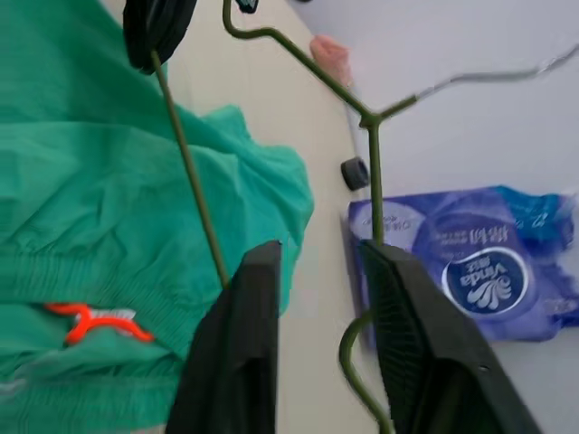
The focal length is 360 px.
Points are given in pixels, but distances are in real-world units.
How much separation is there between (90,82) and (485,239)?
54.7 cm

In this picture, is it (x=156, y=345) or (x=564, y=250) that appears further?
(x=564, y=250)

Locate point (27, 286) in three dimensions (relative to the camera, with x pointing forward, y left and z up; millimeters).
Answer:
(178, 131, -35)

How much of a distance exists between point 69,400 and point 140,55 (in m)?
0.20

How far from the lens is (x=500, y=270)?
20.52 inches

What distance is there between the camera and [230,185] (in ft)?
1.01

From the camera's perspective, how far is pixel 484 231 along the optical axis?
54.7 centimetres

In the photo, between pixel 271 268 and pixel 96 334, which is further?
pixel 96 334

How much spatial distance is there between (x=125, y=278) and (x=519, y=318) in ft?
1.70

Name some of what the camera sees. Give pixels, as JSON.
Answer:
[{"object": "wire", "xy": [345, 352]}]

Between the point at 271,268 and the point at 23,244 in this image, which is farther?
the point at 23,244

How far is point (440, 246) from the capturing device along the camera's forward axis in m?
0.55

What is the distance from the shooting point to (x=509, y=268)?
20.50 inches

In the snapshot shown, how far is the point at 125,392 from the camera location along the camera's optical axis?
0.21m

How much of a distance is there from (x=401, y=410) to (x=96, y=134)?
0.758ft

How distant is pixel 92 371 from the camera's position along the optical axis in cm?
19.7

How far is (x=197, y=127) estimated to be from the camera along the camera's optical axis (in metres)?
0.32

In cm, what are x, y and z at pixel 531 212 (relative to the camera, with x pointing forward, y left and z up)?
(57.3, -39.6, 0.7)
